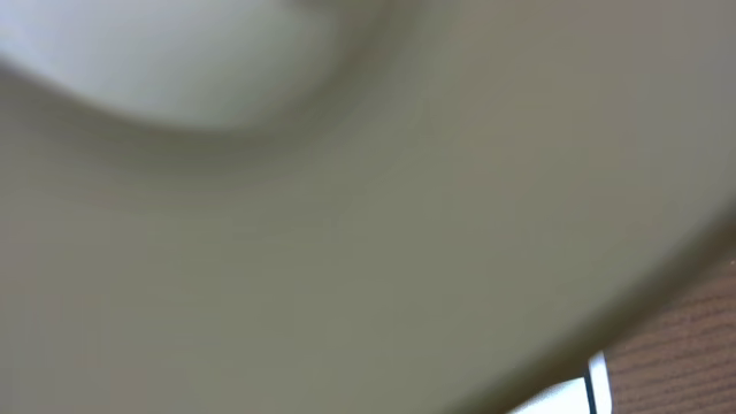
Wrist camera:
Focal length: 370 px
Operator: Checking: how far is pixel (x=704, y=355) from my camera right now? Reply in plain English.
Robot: The depth is 0.119 m.
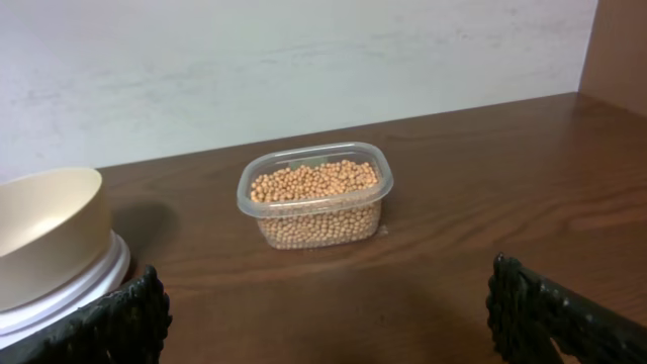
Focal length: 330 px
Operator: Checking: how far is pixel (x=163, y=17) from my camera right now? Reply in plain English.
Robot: The depth is 0.505 m.
